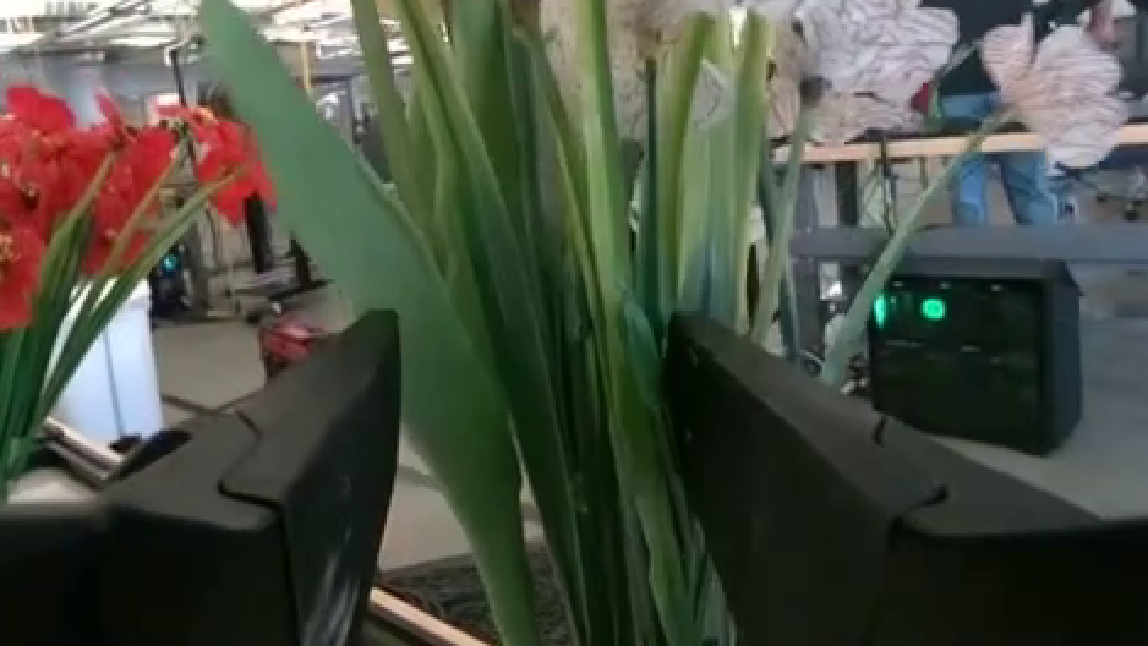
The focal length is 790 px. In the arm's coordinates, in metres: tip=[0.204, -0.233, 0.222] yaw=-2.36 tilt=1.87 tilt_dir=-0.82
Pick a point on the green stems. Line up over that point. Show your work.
Green stems: pixel (588, 282)
Spot straight below the gripper: (540, 348)
Offset right in the image ≈ 0.008 m
Offset up in the image ≈ 0.003 m
Image right, in the arm's axes = (cos(yaw), sin(yaw)) = (cos(-2.36), sin(-2.36)) = (-0.710, -0.704)
Image up, in the arm's axes = (-sin(yaw), cos(yaw)) = (0.704, -0.710)
Move = offset right * image right + offset up * image up = 0.008 * (-0.710, -0.704) + 0.003 * (0.704, -0.710) = (-0.004, -0.008) m
New position = tip + move = (0.204, -0.233) + (-0.004, -0.008) = (0.200, -0.241) m
Length of the move = sqrt((-0.004)^2 + (-0.008)^2) = 0.009 m
Lined up to begin with (within 0.02 m)? 0.009 < 0.02, so yes
